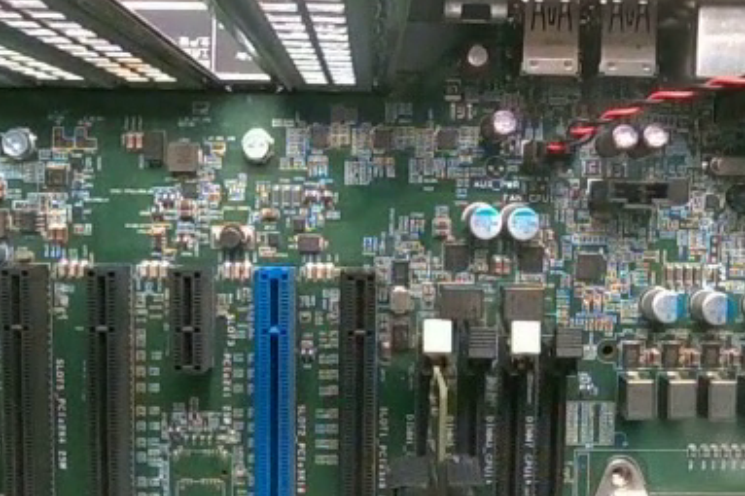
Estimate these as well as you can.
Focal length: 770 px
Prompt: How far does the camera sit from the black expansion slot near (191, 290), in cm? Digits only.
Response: 18.4

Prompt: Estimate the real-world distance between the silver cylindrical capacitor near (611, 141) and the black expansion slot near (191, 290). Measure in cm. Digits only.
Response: 10.6

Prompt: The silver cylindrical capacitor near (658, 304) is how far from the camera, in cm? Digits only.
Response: 18.6

